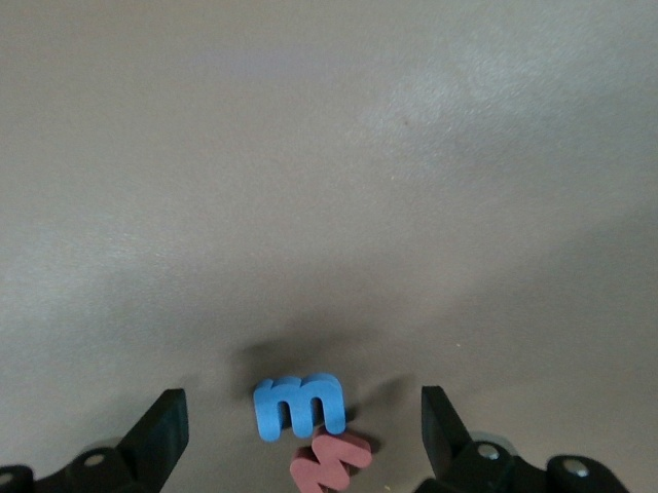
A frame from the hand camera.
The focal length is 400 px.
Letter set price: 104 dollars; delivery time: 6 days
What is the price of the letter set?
104 dollars
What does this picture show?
A blue letter and a red letter-like piece lie close together on a plain greyish surface, with black gripper fingers on either side at the bottom.
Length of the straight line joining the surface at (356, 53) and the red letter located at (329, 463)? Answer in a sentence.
The distance from the surface at (356, 53) to the red letter located at (329, 463) is 0.168 m.
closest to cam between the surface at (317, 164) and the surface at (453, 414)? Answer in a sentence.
Out of the surface at (317, 164) and the surface at (453, 414), closest to the camera is the surface at (453, 414).
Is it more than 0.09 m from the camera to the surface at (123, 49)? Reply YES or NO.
YES
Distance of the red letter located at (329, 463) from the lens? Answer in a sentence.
The red letter located at (329, 463) appears at a camera distance of 0.166 m.
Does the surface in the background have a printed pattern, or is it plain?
It is plain, with no printed pattern.
